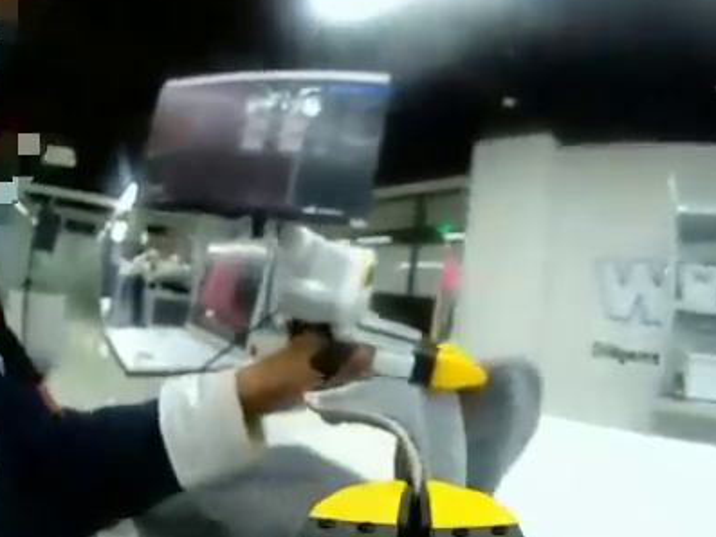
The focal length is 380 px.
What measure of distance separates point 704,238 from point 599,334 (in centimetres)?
106.3

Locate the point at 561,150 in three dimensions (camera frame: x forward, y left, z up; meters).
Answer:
(2.695, -1.617, 1.005)

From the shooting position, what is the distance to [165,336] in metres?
0.82

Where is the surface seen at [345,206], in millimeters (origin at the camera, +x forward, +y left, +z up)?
(747, 26, 122)

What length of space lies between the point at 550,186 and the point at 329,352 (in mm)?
2896

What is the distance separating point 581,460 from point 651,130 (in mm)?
2794

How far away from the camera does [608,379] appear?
7.174 feet

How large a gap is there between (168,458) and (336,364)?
0.564 feet

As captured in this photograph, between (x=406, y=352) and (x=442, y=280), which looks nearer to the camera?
(x=406, y=352)

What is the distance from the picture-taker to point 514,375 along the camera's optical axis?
30.6 cm

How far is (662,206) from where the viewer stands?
82.65 inches

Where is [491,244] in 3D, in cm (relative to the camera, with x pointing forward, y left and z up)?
(288.0, -104.2, 20.4)

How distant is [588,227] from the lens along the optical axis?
247.9 cm

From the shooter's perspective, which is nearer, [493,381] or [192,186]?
[493,381]

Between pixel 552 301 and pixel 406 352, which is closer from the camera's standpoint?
pixel 406 352

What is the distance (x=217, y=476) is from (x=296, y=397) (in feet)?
0.34

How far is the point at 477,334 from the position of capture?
2.84 meters

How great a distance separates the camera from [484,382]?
11.98 inches

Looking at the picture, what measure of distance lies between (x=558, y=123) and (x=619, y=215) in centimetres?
95.5

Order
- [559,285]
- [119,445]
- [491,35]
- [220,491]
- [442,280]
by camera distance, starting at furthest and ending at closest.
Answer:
[442,280]
[559,285]
[491,35]
[220,491]
[119,445]

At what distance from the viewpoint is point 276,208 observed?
77.0 cm

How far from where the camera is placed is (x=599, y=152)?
247.8 cm

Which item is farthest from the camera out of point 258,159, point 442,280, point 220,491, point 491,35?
point 442,280
